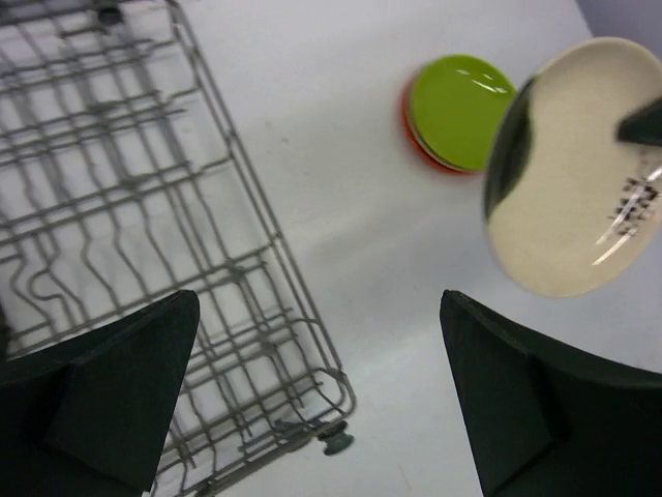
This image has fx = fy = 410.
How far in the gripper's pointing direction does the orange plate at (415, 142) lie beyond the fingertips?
0.329 m ahead.
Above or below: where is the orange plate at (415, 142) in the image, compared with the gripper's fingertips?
In the image, the orange plate at (415, 142) is above the gripper's fingertips.
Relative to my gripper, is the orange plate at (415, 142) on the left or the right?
right
